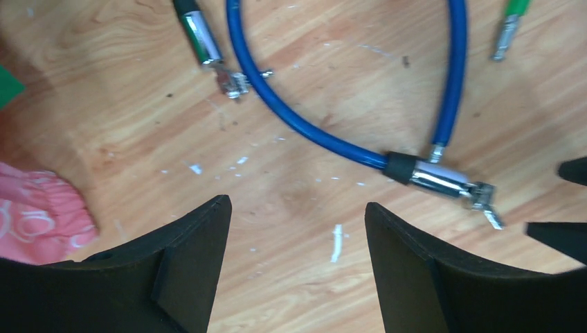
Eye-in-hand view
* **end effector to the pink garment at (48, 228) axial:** 0.027 m.
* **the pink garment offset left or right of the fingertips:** 0.195 m left.
